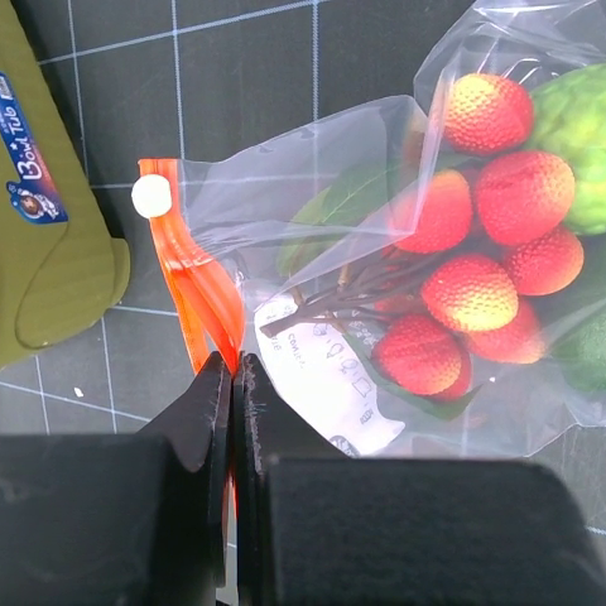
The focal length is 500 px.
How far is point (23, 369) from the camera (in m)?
0.540
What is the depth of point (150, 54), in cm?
37.2
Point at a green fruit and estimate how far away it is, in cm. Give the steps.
Location: (590, 110)
Edge pixels: (586, 67), (586, 234)
Size in pixels = 234 - 67 = 167 px
Actual size: about 8.3 cm
Distance = focal length * actual size / size in pixels = 500 * 8.3 / 167 = 24.9 cm
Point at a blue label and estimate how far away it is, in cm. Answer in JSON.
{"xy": [34, 196], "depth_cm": 34.4}
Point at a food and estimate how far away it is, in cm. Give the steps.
Location: (489, 112)
Edge pixels: (447, 107), (531, 123)
Size in pixels = sqrt((531 - 447)^2 + (123 - 107)^2) = 86 px
Actual size: about 4.4 cm
Distance = focal length * actual size / size in pixels = 500 * 4.4 / 86 = 25.6 cm
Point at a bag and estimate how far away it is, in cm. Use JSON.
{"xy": [424, 258], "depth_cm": 29.4}
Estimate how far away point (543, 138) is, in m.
0.252
